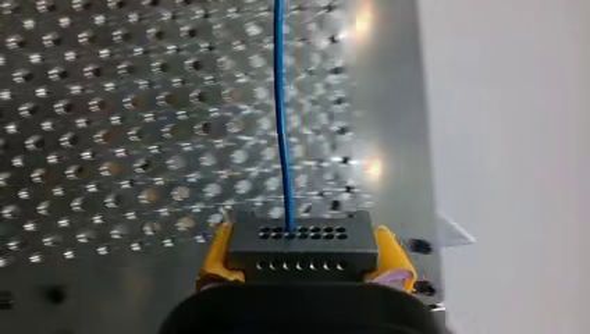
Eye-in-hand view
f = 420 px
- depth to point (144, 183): 264mm
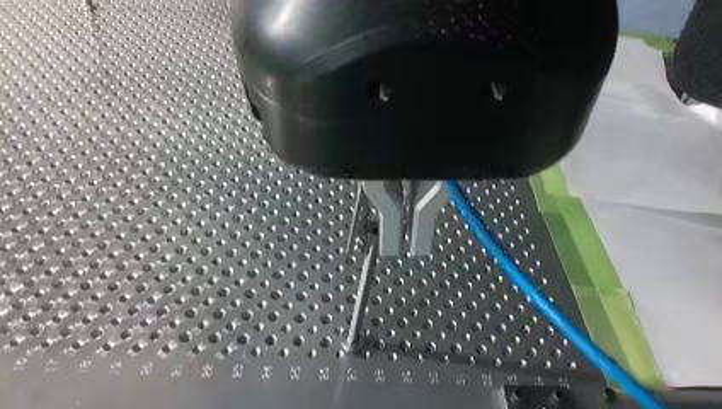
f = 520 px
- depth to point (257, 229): 452mm
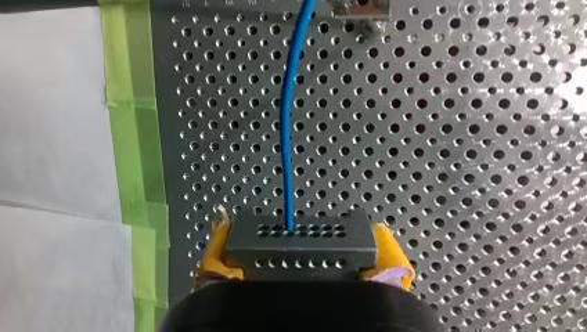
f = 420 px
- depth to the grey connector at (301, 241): 112mm
